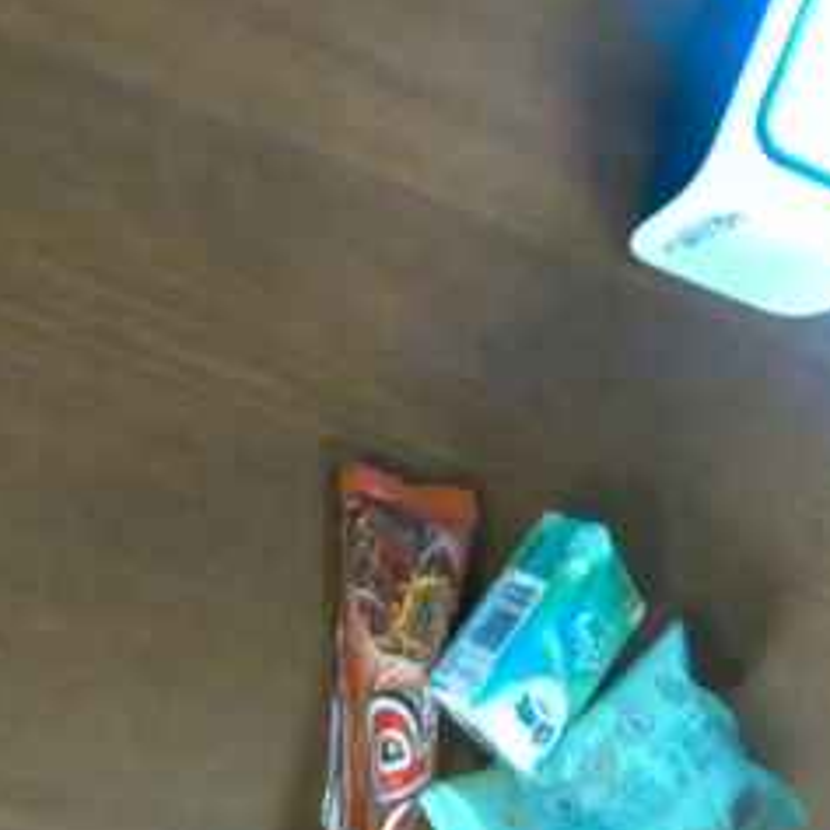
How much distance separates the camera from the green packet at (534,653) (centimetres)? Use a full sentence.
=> From the viewpoint of this photo, the green packet at (534,653) is 37.6 cm away.
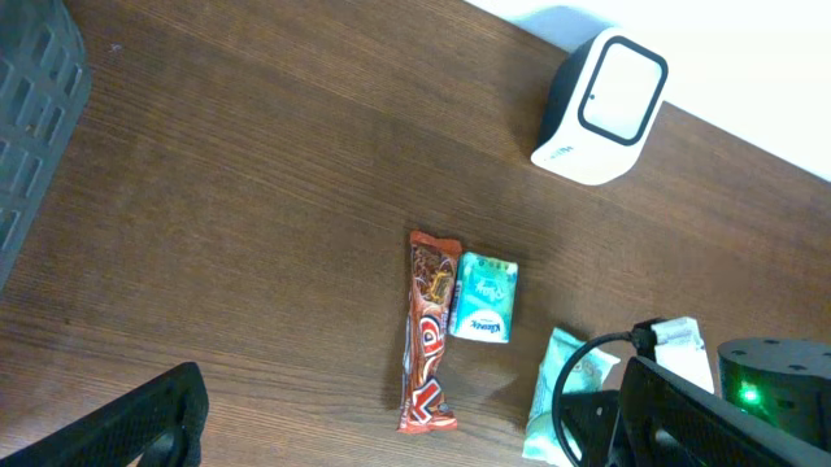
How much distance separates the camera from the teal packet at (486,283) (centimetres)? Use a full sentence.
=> From the viewpoint of this photo, the teal packet at (486,283) is 37.8 cm away.
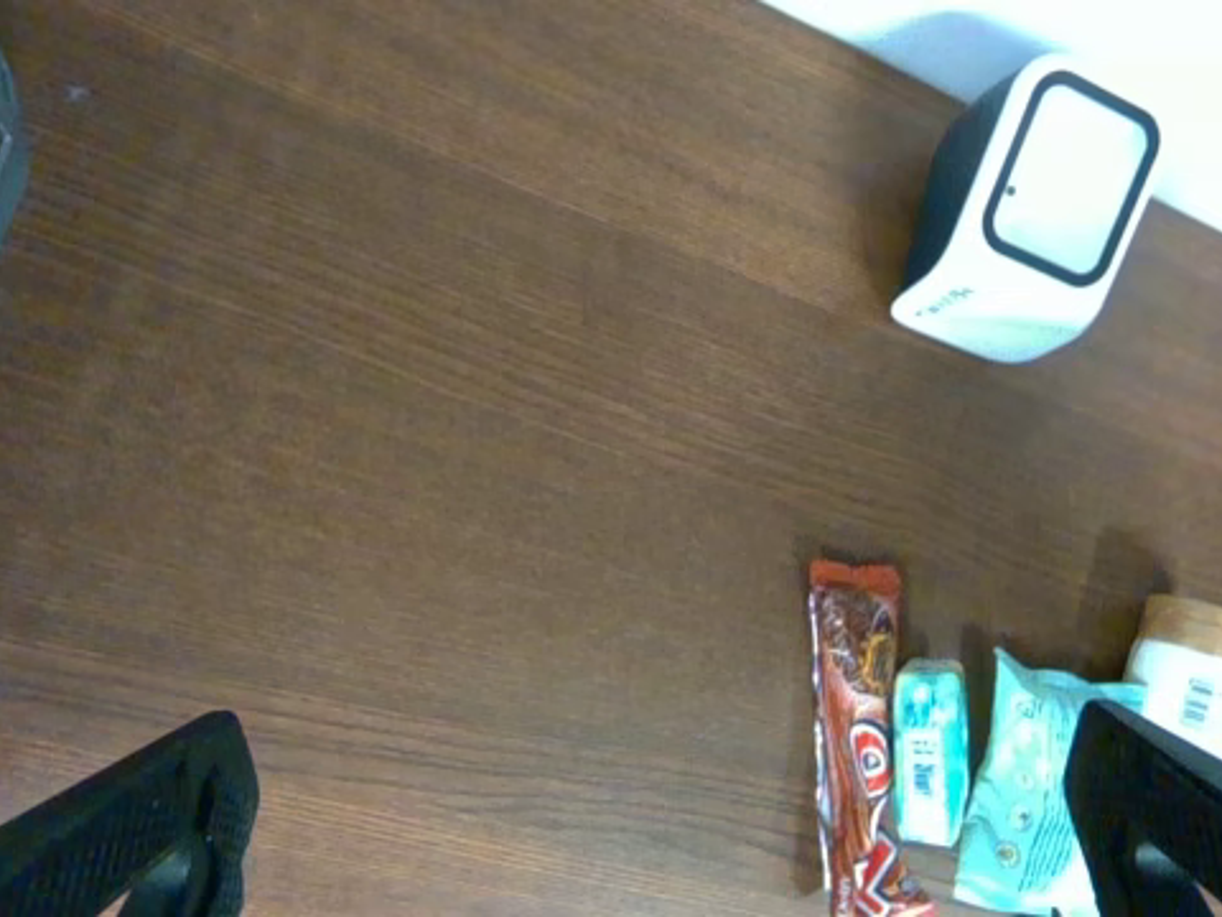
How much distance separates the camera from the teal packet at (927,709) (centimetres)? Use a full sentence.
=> From the viewpoint of this photo, the teal packet at (927,709) is 38.6 cm away.
